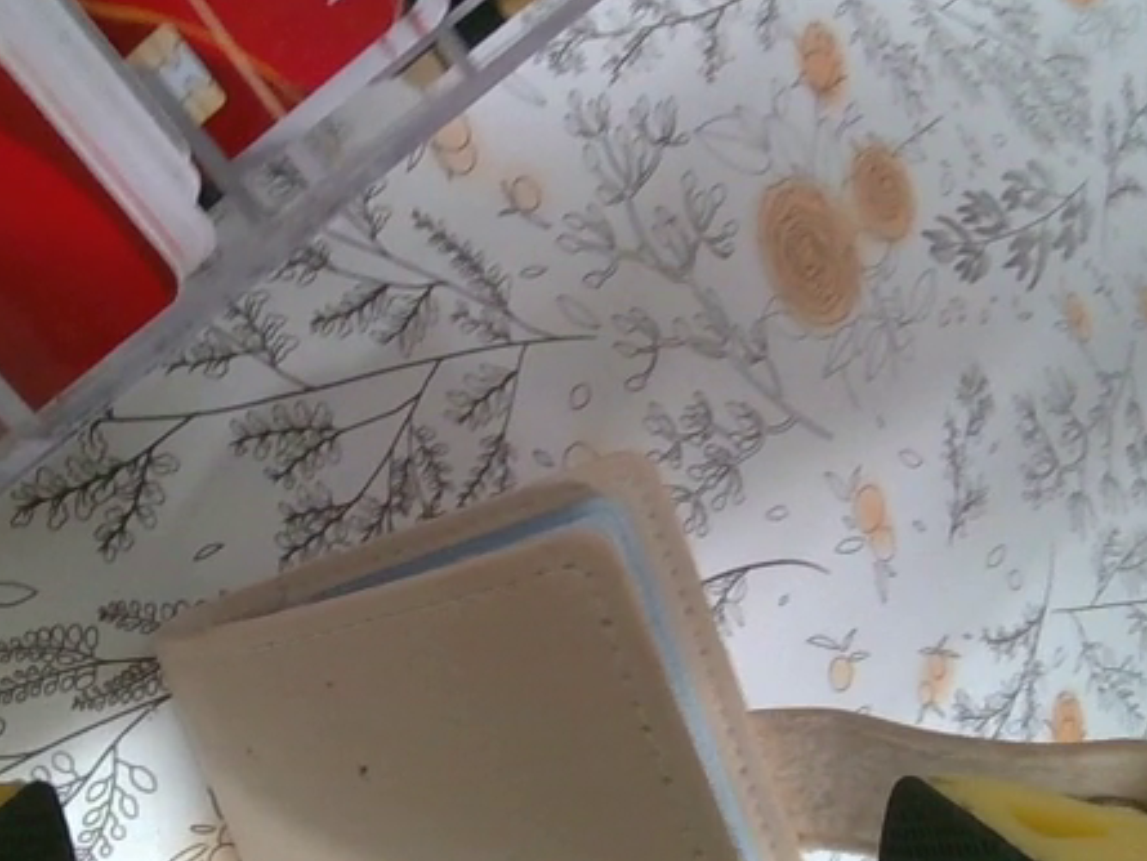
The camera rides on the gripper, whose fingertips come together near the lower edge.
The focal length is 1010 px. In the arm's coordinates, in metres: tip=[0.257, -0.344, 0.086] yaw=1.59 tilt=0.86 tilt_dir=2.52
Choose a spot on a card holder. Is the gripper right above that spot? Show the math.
Card holder: pixel (475, 741)
Spot straight below the gripper: (307, 788)
Offset right in the image ≈ 0.006 m
Offset up in the image ≈ 0.007 m
Image right, in the arm's axes = (cos(yaw), sin(yaw)) = (cos(1.59), sin(1.59)) = (-0.019, 1.000)
Image up, in the arm's axes = (-sin(yaw), cos(yaw)) = (-1.000, -0.019)
Move = offset right × image right + offset up × image up = 0.006 × (-0.019, 1.000) + 0.007 × (-1.000, -0.019) = (-0.007, 0.006) m
Goal = tip + move = (0.257, -0.344) + (-0.007, 0.006) = (0.250, -0.338) m
Length of the move = √((-0.007)² + 0.006²) = 0.009 m
Lined up (within 0.02 m)? 0.009 < 0.02, so yes
